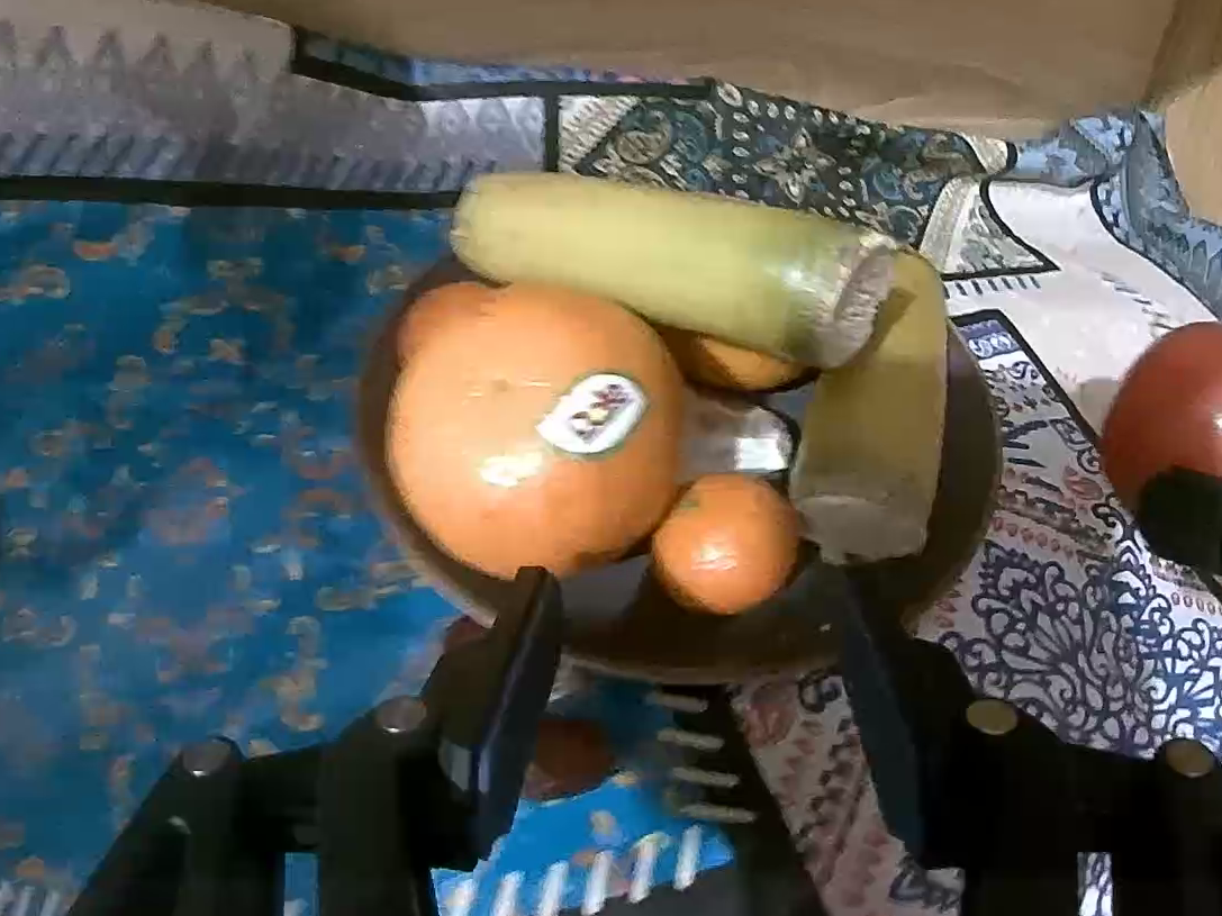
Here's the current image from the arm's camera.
Any idea how wide the small orange @ <726, 547> is, in m?
About 0.030 m
Tell me the distance between the small orange @ <726, 547> and the brown plate @ <626, 628>. (Unit: m)
About 0.029 m
